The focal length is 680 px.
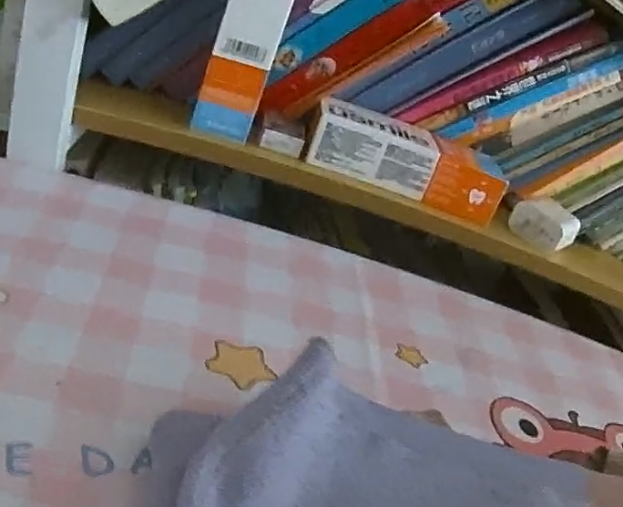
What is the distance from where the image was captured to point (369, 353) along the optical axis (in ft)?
1.218

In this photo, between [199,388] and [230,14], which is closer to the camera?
[199,388]

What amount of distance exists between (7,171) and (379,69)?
27.4cm

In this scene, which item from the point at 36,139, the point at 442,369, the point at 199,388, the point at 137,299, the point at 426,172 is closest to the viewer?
the point at 199,388

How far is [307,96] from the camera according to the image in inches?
19.42

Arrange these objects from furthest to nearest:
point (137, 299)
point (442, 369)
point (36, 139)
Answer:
point (36, 139) > point (442, 369) > point (137, 299)

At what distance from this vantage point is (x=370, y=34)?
489 millimetres

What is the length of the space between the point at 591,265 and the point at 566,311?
0.179 meters

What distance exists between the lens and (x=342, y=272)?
17.38 inches

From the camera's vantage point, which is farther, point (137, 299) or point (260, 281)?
point (260, 281)

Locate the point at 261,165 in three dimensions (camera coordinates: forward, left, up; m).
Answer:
(0.464, 0.033, 0.060)

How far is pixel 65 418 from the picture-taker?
0.840ft

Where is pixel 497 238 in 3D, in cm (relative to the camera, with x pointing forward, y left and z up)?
(49.2, -13.7, 1.5)

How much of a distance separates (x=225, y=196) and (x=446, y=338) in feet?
0.737

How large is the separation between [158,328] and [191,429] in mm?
68

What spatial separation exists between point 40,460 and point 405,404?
0.611ft

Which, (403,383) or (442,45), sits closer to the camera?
(403,383)

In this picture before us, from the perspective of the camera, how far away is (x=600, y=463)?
0.354 metres

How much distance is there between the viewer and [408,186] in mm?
484

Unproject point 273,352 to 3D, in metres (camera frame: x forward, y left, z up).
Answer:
(0.342, 0.019, -0.050)

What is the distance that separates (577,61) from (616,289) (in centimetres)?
17.9

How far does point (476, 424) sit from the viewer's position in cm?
35.0

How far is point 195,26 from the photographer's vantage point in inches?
18.84
